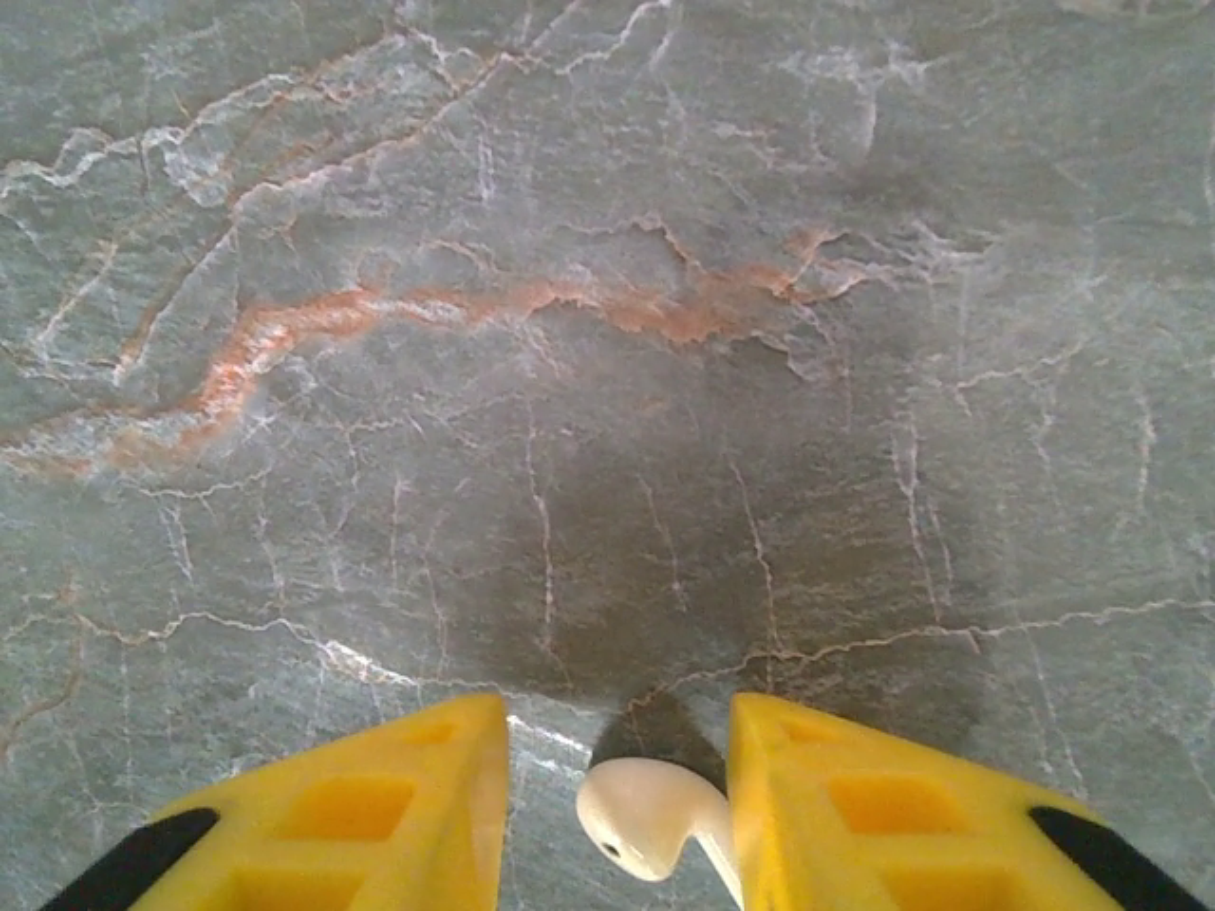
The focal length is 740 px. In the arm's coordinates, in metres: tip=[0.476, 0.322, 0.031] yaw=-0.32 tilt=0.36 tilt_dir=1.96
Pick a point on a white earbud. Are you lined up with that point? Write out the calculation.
White earbud: pixel (650, 828)
Spot straight below the gripper: (629, 703)
Gap right in the picture ≈ 0.004 m
Gap up in the picture ≈ -0.012 m
Picture right, in the arm's axes = (cos(yaw), sin(yaw)) = (cos(-0.32), sin(-0.32)) = (0.949, -0.315)
Picture up, in the arm's axes = (-sin(yaw), cos(yaw)) = (0.315, 0.949)
Move = gap right × picture right + gap up × picture up = 0.004 × (0.949, -0.315) + (-0.012) × (0.315, 0.949) = (0.000, -0.013) m
Goal = tip + move = (0.476, 0.322) + (0.000, -0.013) = (0.476, 0.309) m
Length of the move = √(0.000² + (-0.013)²) = 0.013 m
Lined up (within 0.02 m)? 0.013 < 0.02, so yes
